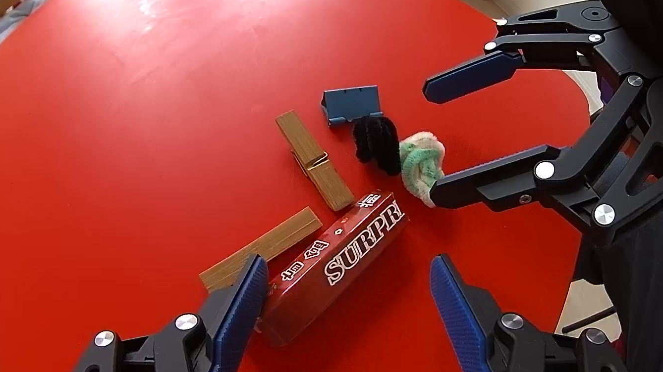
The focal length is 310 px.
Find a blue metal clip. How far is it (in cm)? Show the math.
Position in the image: (354, 103)
Endpoints: (323, 110), (379, 100)
Size in the image = √((379 − 323)² + (110 − 100)²) = 57 px
Actual size ≈ 3.3 cm
Depth = focal length × actual size / size in the image = 310 × 3.3 / 57 = 17.9 cm
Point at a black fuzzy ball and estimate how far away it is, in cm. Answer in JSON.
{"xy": [375, 143], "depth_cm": 14.7}
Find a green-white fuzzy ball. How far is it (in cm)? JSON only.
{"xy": [420, 164], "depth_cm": 14.8}
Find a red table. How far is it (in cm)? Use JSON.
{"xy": [147, 97], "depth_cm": 16.4}
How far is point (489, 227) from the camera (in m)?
0.156
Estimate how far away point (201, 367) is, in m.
0.060
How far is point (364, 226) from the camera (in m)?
0.130
